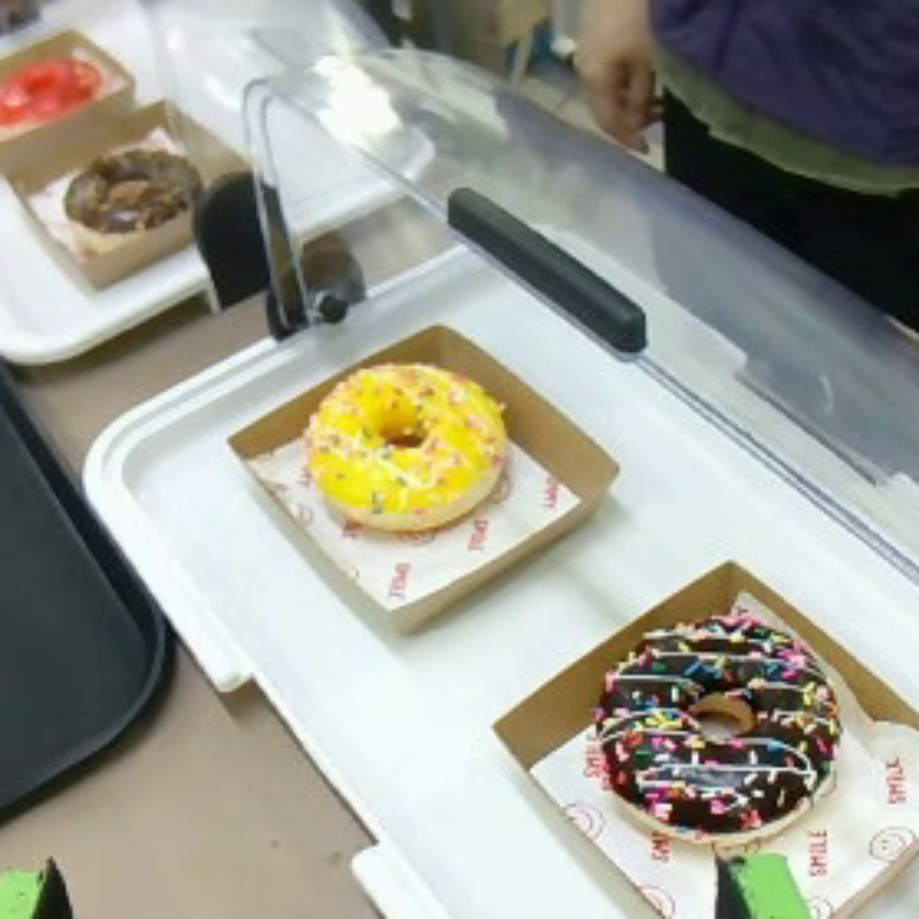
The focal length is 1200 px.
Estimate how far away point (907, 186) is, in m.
0.646
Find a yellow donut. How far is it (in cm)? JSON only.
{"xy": [406, 439], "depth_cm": 58.5}
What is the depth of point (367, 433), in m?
0.573
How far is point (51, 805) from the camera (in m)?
0.540
